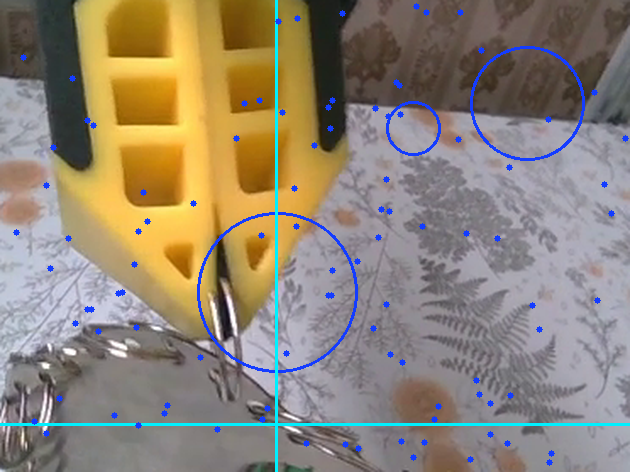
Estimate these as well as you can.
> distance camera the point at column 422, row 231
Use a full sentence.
The distance between the lens and the point at column 422, row 231 is 53.4 cm.
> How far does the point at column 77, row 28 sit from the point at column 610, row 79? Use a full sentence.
The distance of the point at column 610, row 79 from the point at column 77, row 28 is about 81.8 cm.
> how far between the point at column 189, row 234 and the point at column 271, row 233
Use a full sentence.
The point at column 189, row 234 and the point at column 271, row 233 are 1.5 cm apart.
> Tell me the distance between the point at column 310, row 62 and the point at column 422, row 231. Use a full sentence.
Between the point at column 310, row 62 and the point at column 422, row 231, the distance is 42.4 cm.
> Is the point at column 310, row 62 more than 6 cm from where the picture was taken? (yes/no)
yes
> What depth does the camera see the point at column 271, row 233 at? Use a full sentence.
The point at column 271, row 233 appears at a camera distance of 11.7 cm.
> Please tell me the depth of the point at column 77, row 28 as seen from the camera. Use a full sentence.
The distance between the lens and the point at column 77, row 28 is 10.3 cm.
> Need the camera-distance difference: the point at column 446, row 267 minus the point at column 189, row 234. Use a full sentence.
The depth of the point at column 446, row 267 minus the depth of the point at column 189, row 234 comes out to 39.4 cm.
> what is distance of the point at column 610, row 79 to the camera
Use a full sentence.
The distance between the lens and the point at column 610, row 79 is 80.5 cm.
